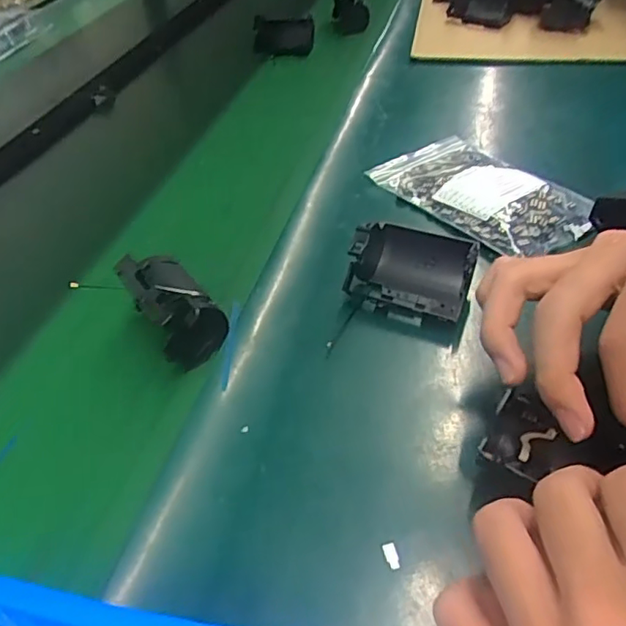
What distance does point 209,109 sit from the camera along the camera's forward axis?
2.557 ft

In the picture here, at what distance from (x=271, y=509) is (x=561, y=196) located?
0.987ft

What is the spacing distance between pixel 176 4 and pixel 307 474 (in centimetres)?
116.0

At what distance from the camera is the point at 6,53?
78.2 cm

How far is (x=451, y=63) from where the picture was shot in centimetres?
63.2

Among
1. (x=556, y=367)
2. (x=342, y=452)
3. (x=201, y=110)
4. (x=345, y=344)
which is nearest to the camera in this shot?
(x=556, y=367)

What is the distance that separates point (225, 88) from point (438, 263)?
1.778 feet

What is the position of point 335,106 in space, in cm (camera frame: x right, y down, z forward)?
(2.3, -21.4, 59.3)

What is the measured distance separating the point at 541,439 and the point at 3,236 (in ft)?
1.614

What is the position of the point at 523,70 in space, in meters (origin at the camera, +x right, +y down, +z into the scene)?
(0.220, -0.252, 0.599)

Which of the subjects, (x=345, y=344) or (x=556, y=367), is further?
(x=345, y=344)

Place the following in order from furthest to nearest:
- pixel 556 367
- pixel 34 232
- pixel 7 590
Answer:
pixel 34 232
pixel 556 367
pixel 7 590

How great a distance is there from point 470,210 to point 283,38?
432 mm

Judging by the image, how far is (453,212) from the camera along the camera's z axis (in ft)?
1.333

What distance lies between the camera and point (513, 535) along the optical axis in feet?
0.628

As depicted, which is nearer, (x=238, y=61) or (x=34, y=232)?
(x=34, y=232)

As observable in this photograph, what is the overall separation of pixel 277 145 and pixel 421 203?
0.631 ft

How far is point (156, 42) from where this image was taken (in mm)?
783

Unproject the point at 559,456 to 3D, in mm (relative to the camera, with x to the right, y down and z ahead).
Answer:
(111, 65, 265)

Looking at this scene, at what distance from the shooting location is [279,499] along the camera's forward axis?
27.3 cm

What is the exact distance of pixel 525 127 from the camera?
51.9cm

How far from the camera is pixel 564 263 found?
0.861 feet

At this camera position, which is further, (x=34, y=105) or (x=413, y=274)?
(x=34, y=105)
